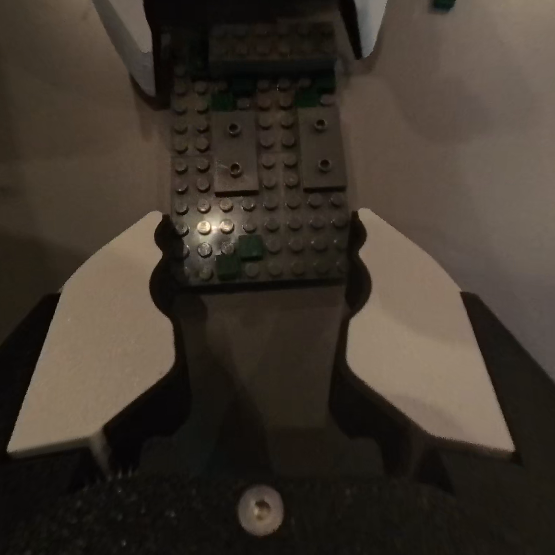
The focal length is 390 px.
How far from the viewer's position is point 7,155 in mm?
146

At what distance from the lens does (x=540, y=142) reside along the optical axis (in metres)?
0.150

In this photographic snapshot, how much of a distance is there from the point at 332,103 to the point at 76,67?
4.24 inches

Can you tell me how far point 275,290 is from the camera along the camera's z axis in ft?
0.473

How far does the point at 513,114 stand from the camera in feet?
0.496

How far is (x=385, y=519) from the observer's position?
0.052 m

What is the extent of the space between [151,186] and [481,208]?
0.127 metres

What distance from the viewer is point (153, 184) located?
5.77 inches

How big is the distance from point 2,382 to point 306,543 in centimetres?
5.8

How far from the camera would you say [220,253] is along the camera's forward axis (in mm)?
136

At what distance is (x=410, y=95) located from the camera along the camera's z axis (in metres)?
0.152

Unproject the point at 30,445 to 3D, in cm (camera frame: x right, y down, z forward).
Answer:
(-3.9, 2.6, 6.2)

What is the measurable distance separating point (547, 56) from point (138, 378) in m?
0.192

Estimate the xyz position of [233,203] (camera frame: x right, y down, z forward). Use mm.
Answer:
(-17, -28, 139)

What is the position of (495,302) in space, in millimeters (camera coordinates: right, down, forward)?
(78, 8, 145)

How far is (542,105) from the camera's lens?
0.152 m
